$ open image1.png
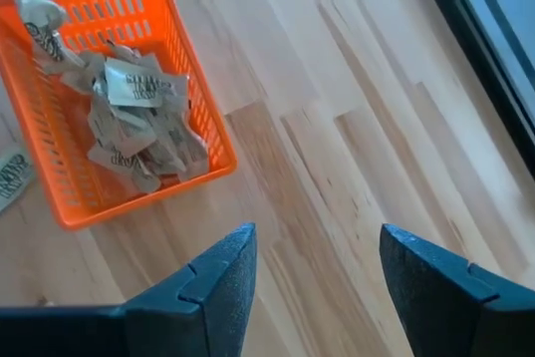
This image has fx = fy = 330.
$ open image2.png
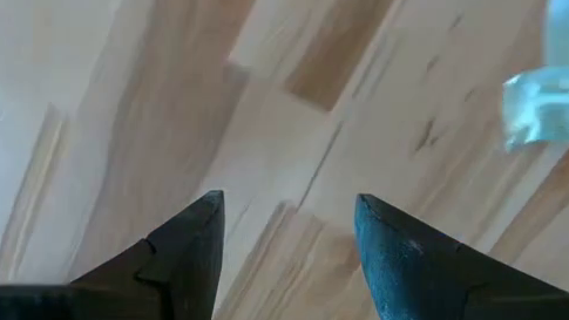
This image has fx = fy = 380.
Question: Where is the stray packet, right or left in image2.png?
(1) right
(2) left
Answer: (1) right

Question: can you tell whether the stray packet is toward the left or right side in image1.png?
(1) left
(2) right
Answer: (1) left

